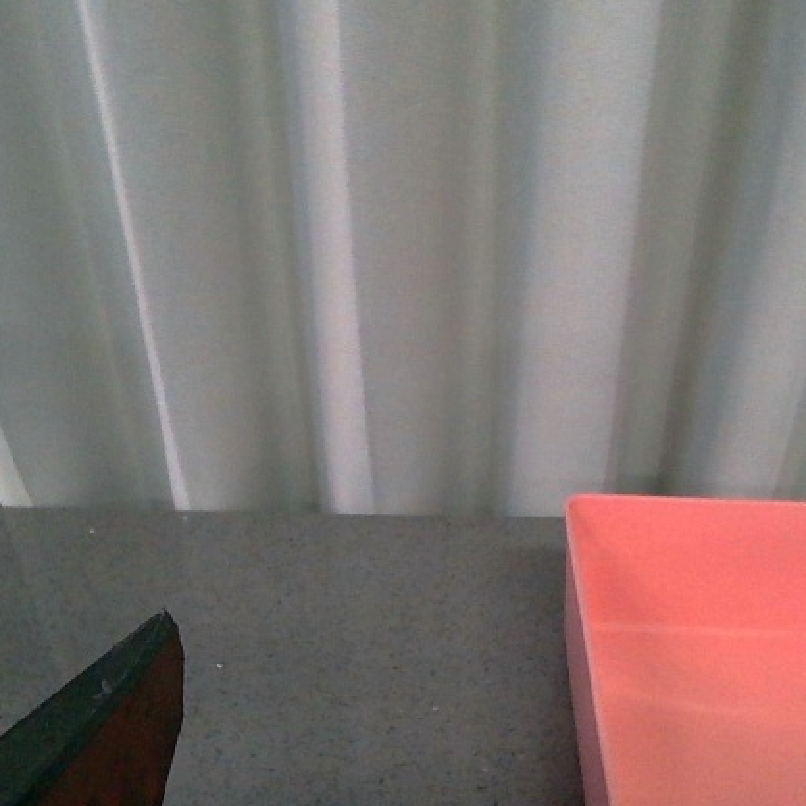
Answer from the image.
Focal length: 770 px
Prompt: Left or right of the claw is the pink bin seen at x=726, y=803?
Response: right

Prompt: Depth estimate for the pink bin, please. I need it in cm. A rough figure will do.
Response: 41

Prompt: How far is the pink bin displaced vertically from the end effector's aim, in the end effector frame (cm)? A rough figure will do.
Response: down by 30

